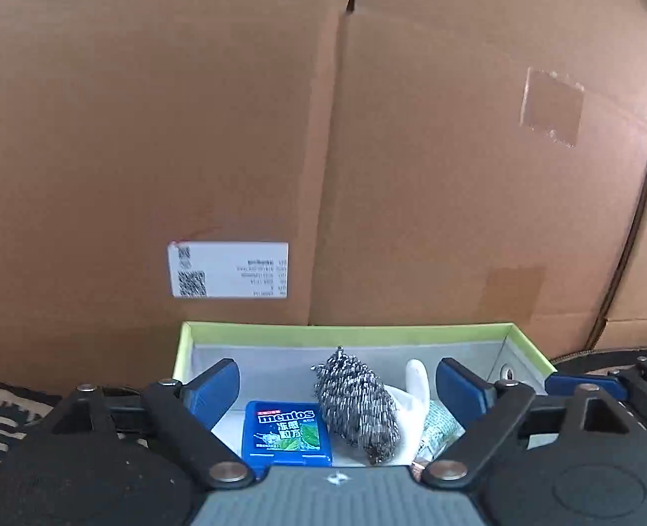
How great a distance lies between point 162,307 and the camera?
0.802 ft

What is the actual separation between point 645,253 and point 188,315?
464 mm

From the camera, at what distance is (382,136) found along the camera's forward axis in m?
0.218

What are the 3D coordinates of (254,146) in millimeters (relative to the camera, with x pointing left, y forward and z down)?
(41, 209, -69)

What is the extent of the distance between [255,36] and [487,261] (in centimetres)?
23.1

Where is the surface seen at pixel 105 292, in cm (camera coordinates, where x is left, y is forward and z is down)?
(15.6, 23.3, 2.0)

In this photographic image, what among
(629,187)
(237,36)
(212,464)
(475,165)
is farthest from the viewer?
(629,187)

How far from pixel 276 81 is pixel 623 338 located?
483 millimetres

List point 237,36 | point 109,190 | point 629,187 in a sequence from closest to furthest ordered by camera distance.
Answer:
point 237,36, point 109,190, point 629,187

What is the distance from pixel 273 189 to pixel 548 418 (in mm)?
191

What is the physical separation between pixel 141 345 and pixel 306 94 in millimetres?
213

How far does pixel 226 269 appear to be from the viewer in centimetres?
24.0

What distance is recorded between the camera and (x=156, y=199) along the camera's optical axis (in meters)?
0.212

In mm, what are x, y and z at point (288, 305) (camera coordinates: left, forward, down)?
(25, 260, 30)

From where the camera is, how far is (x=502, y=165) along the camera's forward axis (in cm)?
23.8

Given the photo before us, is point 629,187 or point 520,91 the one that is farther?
point 629,187

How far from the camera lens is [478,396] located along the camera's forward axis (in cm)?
10.0

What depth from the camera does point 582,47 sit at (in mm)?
203

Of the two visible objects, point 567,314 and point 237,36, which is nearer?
point 237,36

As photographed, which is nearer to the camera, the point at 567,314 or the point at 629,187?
the point at 629,187

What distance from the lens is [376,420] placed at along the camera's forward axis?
21.1 cm

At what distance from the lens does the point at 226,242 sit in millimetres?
232

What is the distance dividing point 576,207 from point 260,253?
0.266 m
